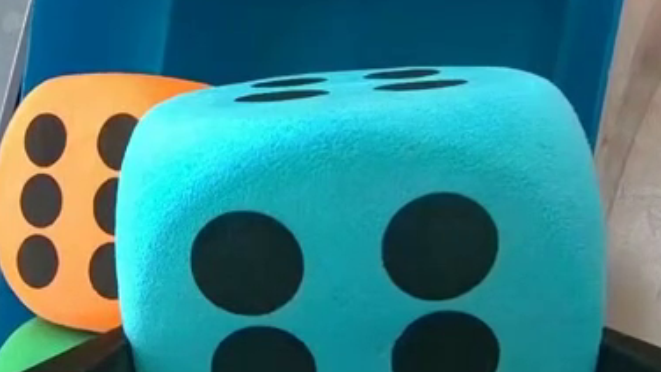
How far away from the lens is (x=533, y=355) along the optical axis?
8.8cm

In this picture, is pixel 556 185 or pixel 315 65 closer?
pixel 556 185

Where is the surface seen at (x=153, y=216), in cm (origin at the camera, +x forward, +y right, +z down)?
(8.6, -2.7, 0.5)

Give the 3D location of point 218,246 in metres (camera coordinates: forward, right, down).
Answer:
(0.086, -0.017, 0.009)

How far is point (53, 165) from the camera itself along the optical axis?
173 millimetres

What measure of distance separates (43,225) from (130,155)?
0.330 ft

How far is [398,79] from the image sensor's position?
10.1cm

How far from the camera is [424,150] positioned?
0.272ft

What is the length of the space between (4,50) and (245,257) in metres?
1.519

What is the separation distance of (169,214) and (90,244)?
9.5 centimetres

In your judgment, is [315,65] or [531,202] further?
[315,65]

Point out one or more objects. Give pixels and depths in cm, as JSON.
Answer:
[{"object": "orange-red die", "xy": [67, 193], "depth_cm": 17.0}, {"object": "teal die", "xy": [361, 300], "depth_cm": 8.6}, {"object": "bright green die", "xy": [32, 343], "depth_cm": 17.3}]

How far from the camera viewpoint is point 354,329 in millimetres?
87

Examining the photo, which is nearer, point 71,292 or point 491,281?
point 491,281

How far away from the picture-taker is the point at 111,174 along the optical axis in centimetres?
16.6

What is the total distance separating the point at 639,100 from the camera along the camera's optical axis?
0.677 feet

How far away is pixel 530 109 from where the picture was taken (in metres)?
0.086

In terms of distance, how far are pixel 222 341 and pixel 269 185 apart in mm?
26
